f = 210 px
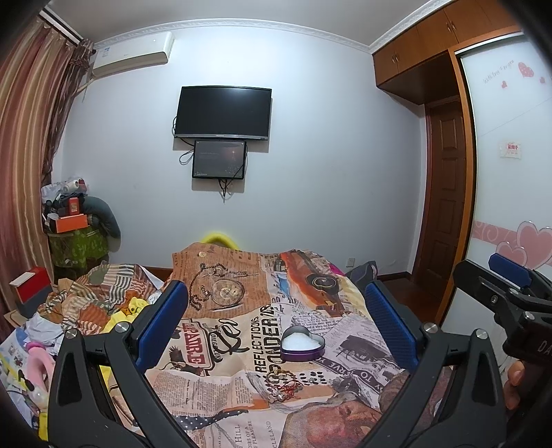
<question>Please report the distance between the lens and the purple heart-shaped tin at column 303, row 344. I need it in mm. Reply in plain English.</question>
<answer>408 mm.</answer>
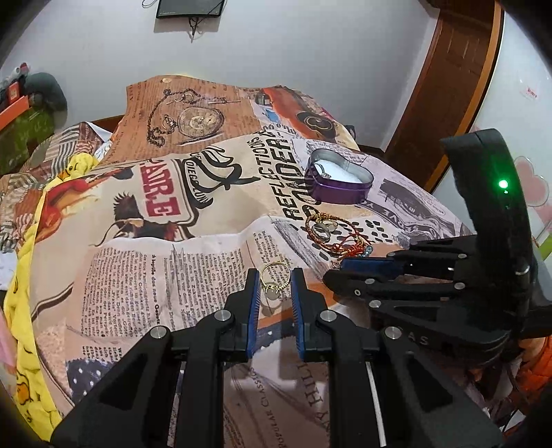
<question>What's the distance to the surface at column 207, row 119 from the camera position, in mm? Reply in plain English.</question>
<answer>Depth: 506 mm.</answer>
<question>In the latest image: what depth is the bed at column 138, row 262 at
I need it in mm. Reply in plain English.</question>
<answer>Around 143 mm.</answer>
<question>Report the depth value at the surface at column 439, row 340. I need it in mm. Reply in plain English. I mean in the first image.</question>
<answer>54 mm from the camera.</answer>
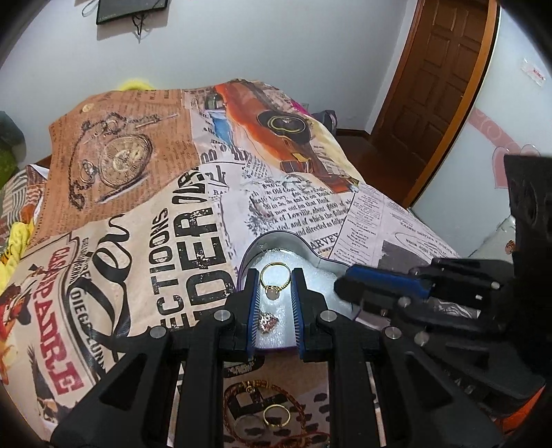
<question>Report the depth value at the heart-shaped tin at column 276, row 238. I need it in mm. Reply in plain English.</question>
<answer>It's about 177 mm away.</answer>
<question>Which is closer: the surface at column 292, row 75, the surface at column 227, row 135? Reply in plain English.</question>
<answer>Should be the surface at column 227, row 135.</answer>
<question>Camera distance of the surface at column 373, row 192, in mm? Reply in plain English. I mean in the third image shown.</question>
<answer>Its depth is about 298 mm.</answer>
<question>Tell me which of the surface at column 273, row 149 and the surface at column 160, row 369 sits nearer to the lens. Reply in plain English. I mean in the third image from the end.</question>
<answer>Should be the surface at column 160, row 369.</answer>
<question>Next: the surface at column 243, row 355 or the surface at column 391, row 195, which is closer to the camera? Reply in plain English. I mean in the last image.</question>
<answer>The surface at column 243, row 355 is in front.</answer>
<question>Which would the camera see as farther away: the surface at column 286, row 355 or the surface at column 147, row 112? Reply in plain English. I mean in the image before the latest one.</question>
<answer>I'd go with the surface at column 147, row 112.</answer>
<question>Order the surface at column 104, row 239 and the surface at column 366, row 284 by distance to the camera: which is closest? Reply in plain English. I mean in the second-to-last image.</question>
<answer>The surface at column 366, row 284, it seems.</answer>
